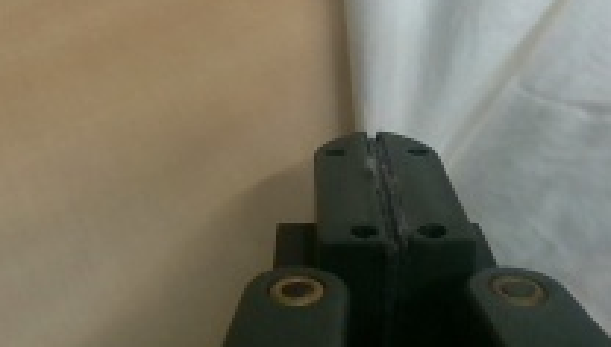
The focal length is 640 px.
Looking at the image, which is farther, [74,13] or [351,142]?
[74,13]

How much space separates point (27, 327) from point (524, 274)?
76 mm

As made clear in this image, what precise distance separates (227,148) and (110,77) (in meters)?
0.027

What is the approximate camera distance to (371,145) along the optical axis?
0.327 ft

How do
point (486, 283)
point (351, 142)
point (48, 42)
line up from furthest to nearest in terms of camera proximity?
point (48, 42)
point (351, 142)
point (486, 283)

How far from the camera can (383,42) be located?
11.9 cm

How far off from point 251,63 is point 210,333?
0.053 m

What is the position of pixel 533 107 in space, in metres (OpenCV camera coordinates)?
(0.045, -0.013, 0.125)

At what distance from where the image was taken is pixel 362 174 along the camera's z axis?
9.1 centimetres

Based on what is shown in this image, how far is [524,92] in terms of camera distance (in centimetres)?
12.3

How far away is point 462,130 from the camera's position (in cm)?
11.1

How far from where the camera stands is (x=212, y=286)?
0.351ft

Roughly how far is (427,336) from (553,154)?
0.060 meters

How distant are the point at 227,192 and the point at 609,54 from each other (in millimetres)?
86

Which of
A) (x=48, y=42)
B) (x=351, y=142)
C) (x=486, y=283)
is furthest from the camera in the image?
(x=48, y=42)

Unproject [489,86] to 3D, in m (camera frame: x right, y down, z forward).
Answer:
(0.033, -0.016, 0.115)

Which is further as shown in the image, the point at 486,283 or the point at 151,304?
the point at 151,304

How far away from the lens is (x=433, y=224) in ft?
0.264

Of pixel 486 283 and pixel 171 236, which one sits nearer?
pixel 486 283

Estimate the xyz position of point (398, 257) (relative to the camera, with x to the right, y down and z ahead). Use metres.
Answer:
(0.011, 0.010, 0.078)

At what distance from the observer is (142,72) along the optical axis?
12.3 cm

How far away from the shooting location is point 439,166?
0.094 metres

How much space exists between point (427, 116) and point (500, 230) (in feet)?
0.075
